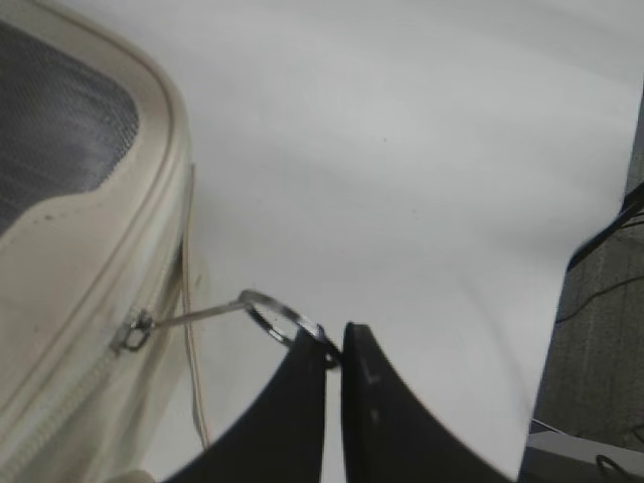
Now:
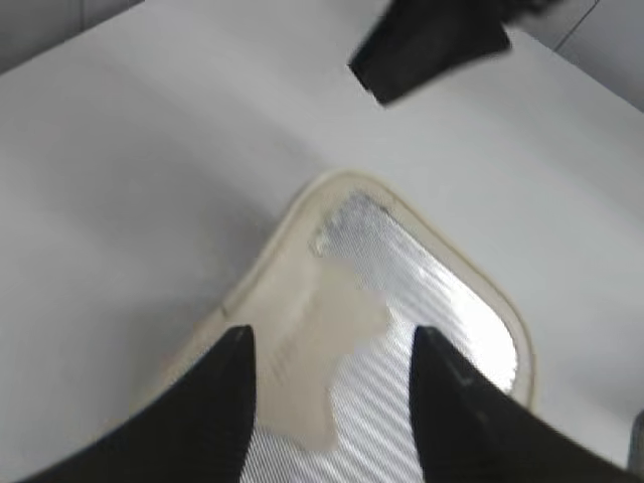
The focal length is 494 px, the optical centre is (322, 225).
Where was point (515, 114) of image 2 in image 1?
out of view
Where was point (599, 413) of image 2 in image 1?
[538, 270]
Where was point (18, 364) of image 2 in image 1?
out of view
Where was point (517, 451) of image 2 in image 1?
on the gripper
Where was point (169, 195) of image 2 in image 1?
out of view
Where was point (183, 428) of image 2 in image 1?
on the gripper
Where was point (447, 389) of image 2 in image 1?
on the gripper
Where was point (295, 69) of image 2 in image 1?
out of view
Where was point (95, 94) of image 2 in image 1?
out of view
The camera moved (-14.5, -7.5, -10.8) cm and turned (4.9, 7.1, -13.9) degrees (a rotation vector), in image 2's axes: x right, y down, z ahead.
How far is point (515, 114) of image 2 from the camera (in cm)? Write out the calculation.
Same point in image 1: out of view, so can't triangulate
Estimated depth ≈ 56.6 cm
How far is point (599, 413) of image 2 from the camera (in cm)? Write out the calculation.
Same point in image 1: (538, 270)
Lens distortion: small
Corrected for the turn = (538, 270) rotated by (-4.9, -7.1, 13.9) degrees = (450, 352)
Shift in x = 450 - 599 = -149 px
Pixels from centre = 450 - 322 = 128 px
Depth = (focal length · move right - pixels from centre · move ahead) / shift = (494 · (-14.5) - 128 · (-10.8)) / (-149) = (-7163 - (-1382.4)) / (-149) = -5780.6 / (-149) = 38.8 cm
